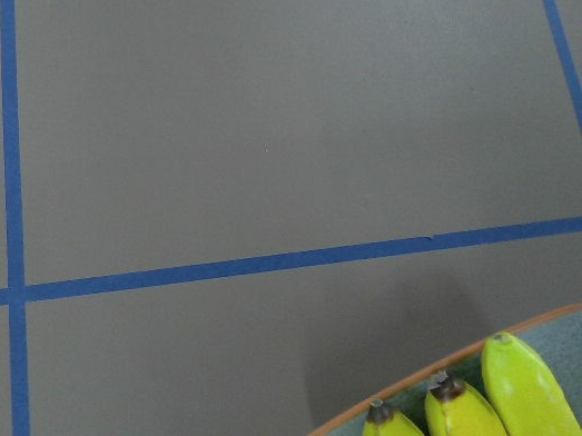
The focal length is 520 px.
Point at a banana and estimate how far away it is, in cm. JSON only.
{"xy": [523, 390], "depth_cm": 25.3}
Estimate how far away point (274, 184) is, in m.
0.35
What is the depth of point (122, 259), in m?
0.33
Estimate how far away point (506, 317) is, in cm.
33.7
